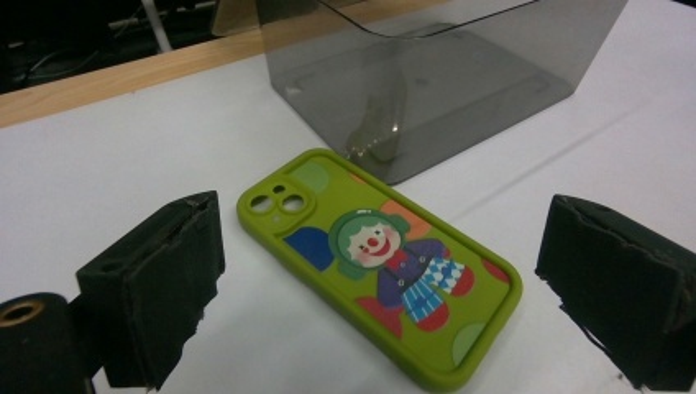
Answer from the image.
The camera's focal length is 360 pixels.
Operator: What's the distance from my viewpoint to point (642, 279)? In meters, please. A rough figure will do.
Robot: Close to 0.07 meters.
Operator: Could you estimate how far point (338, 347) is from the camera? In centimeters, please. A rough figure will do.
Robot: Estimated at 17 centimeters.
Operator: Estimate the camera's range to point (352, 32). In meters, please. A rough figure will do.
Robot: It's 0.17 meters away.
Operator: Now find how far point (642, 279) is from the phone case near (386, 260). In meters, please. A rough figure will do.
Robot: Best guess: 0.12 meters.
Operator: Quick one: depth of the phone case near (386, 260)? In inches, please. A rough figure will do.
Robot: 7 inches.
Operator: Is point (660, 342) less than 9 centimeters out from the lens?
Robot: Yes.
